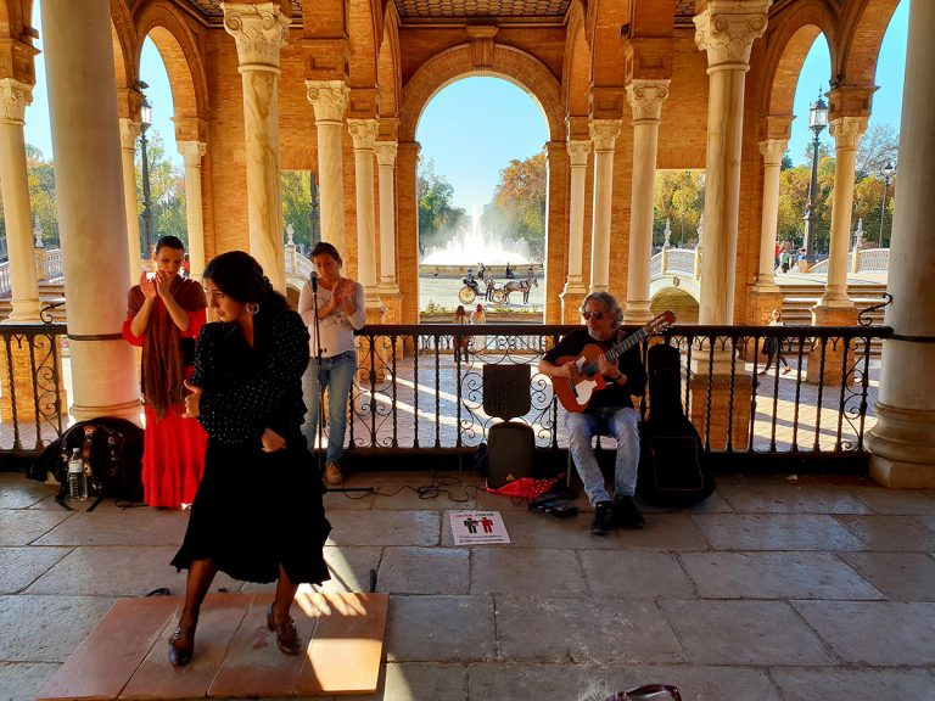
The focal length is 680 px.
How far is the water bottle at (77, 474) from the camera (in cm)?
468.4
